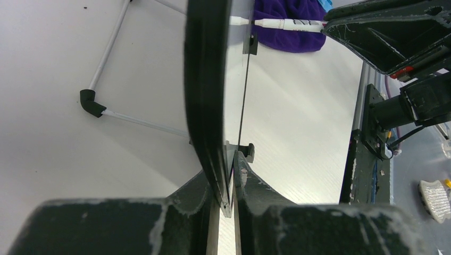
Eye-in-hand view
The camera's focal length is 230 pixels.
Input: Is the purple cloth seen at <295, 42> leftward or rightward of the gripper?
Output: right
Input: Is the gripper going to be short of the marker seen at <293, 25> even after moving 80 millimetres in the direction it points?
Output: Yes
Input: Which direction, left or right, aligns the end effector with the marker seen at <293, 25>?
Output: right
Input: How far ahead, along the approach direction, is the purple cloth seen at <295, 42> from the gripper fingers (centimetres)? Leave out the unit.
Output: 29
